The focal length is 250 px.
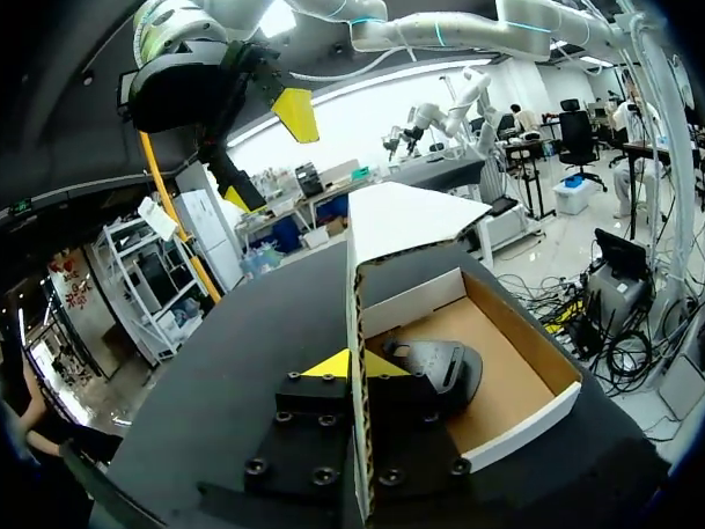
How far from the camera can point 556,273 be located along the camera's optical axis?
114.8 cm

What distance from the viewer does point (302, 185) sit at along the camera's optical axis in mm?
4249

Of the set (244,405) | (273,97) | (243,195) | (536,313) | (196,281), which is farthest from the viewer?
(196,281)

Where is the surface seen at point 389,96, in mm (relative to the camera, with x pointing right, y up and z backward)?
(733, 3399, -4070)

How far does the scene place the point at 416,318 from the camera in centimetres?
27.4

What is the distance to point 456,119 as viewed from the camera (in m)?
1.16

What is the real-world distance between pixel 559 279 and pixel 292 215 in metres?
4.37

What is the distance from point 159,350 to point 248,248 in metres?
2.68

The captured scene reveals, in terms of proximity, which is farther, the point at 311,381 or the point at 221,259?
the point at 221,259

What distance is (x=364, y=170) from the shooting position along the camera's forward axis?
4232 mm

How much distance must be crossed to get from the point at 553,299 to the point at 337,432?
4.742 feet

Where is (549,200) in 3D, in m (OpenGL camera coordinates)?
(2.229, 0.722, -2.044)

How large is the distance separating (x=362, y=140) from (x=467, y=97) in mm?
3696

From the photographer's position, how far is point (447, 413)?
0.496 feet

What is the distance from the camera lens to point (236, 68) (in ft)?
0.41

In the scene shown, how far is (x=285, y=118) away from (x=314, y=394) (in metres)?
0.15

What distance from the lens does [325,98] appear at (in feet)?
13.27

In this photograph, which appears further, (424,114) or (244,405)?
(424,114)

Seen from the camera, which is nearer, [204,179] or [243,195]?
[243,195]

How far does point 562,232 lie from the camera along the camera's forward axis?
1.46 m

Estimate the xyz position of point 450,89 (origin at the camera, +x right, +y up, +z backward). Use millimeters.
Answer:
(796, 1429, -1503)

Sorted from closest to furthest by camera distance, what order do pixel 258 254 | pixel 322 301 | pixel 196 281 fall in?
pixel 322 301, pixel 196 281, pixel 258 254

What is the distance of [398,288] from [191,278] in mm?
3802
